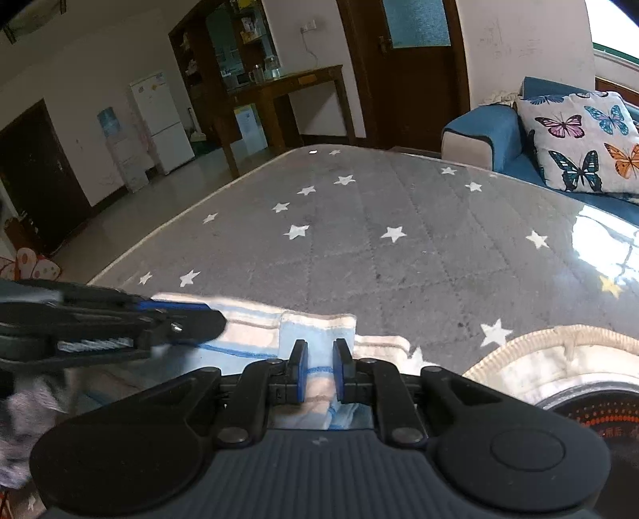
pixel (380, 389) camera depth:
7.6 cm.
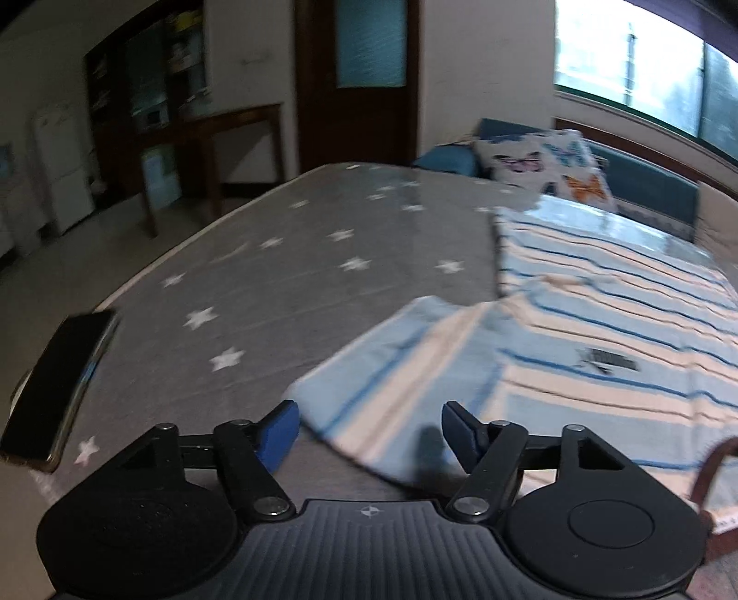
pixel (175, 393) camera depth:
19.2 cm.
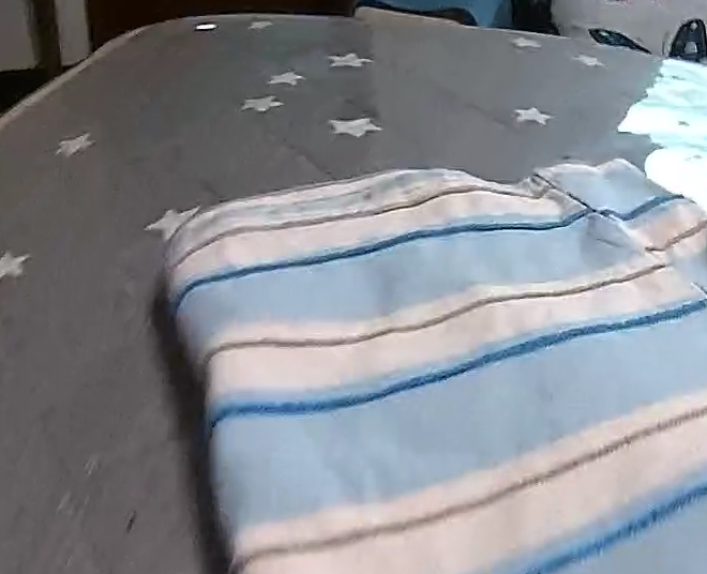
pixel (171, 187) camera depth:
37.0 cm.
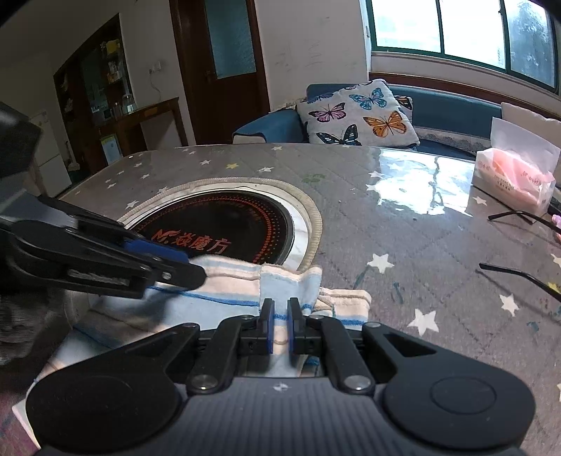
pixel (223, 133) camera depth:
237.5 cm.
